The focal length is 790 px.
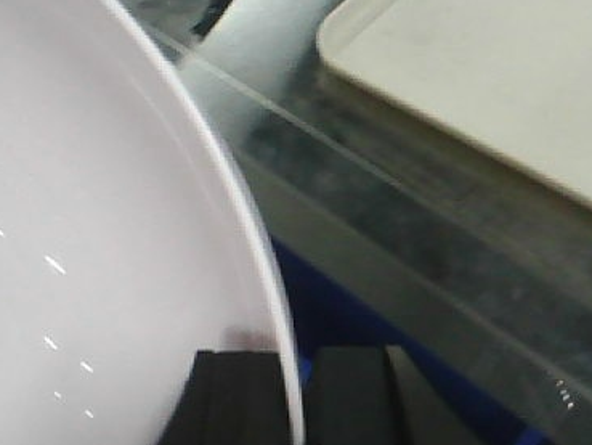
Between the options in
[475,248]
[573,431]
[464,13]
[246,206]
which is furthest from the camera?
[464,13]

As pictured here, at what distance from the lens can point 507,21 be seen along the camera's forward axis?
0.463 meters

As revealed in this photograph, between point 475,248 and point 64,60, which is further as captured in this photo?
point 475,248

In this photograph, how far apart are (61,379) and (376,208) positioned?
0.806 ft

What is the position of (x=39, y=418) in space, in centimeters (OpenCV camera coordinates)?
(-5.2, 4.0, 16.4)

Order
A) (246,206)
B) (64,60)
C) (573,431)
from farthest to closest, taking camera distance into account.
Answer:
(573,431)
(64,60)
(246,206)

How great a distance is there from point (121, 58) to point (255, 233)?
42mm

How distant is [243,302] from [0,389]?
0.190 feet

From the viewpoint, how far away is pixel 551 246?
0.364 m

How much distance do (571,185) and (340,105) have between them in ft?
0.420

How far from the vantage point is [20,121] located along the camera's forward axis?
0.153 m

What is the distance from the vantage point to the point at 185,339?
153 mm

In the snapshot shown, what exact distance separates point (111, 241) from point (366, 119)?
0.286 metres

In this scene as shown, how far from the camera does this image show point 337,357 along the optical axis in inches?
4.39

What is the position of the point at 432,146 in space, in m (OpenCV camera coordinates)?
(0.070, -0.039, 0.408)

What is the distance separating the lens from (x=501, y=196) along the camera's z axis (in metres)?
0.386

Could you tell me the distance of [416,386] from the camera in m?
0.105

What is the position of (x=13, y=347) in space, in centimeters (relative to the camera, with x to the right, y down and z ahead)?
(-5.8, 2.6, 16.4)

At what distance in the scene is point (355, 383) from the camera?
0.107 m

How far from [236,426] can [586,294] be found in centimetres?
28.4

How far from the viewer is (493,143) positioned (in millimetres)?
404

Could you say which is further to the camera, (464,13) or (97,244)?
(464,13)

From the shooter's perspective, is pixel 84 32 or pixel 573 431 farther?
pixel 573 431
